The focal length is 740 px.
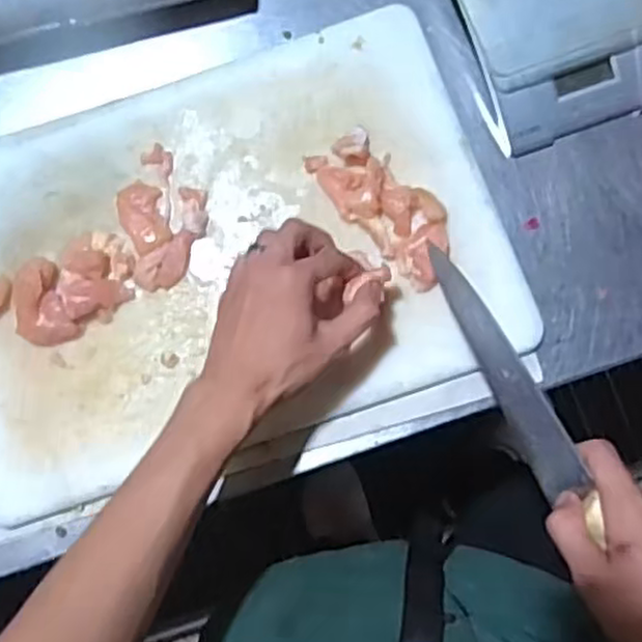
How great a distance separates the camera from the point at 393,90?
581 mm

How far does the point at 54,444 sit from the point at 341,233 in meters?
0.275

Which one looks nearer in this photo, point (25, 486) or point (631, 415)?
point (25, 486)

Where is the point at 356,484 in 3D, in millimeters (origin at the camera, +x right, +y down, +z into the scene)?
(62, 291, 1347)

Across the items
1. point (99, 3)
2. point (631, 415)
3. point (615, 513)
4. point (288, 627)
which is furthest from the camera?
point (631, 415)

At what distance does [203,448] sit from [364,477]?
940 mm

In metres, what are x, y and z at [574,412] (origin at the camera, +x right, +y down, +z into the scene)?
(0.460, 0.164, 1.390)

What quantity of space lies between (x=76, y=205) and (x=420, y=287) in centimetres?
28.4

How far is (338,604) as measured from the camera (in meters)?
0.485

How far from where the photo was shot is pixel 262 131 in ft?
1.922

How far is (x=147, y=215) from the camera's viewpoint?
0.574 meters

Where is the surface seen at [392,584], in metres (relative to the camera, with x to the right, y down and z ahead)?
(0.045, 0.168, 0.490)

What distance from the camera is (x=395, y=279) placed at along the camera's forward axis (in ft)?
1.857

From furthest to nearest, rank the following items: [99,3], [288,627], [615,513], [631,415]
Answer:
[631,415]
[99,3]
[288,627]
[615,513]

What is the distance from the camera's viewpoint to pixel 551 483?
1.554 ft

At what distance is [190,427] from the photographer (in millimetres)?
444

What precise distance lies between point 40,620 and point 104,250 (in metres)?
0.282

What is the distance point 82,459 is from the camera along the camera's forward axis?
1.840ft

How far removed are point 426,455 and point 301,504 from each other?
0.249 metres

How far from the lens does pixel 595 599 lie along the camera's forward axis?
0.416m

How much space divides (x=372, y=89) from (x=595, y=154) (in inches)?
7.17

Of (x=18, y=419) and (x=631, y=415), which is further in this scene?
(x=631, y=415)

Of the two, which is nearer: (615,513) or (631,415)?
(615,513)
